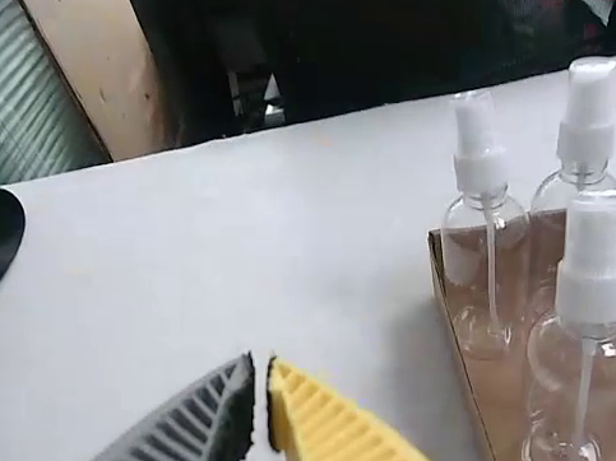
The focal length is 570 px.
what's the gap in depth from the spot at pixel (334,364) to the spot at pixel (278,275)
A. 6 cm
B. 11 cm
C. 2 cm
D. 4 cm
A. 6 cm
Verify: the spot at pixel (107,371) has smaller depth from the camera than the spot at pixel (334,122).
A. Yes
B. No
A. Yes
Need depth of the spot at pixel (33,159) from the camera.
A. 99 cm
B. 170 cm
C. 58 cm
A. 99 cm
